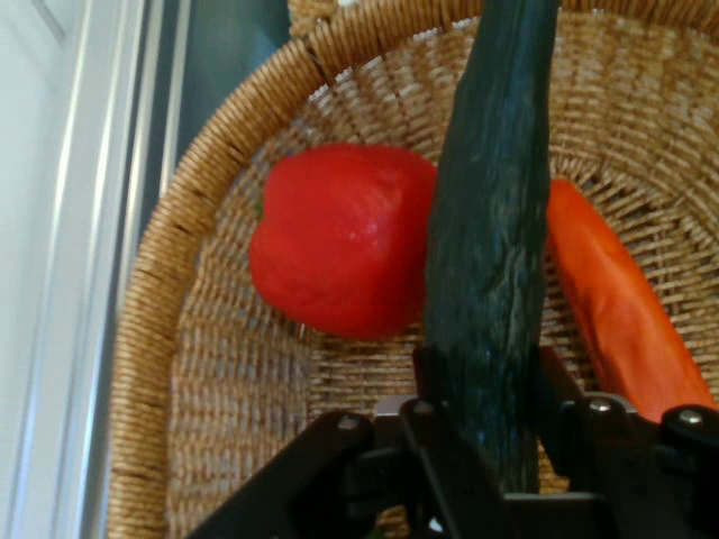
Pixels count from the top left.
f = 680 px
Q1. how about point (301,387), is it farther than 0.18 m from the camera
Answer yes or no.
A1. yes

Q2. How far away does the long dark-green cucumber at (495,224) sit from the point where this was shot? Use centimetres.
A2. 16.3 cm.

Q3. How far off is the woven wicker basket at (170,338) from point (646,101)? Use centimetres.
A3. Looks like 19.7 cm.

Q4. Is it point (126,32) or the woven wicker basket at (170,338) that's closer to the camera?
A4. The woven wicker basket at (170,338), it seems.

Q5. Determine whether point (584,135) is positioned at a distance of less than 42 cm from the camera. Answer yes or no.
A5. yes

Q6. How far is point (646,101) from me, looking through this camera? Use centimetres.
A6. That's 25.1 cm.

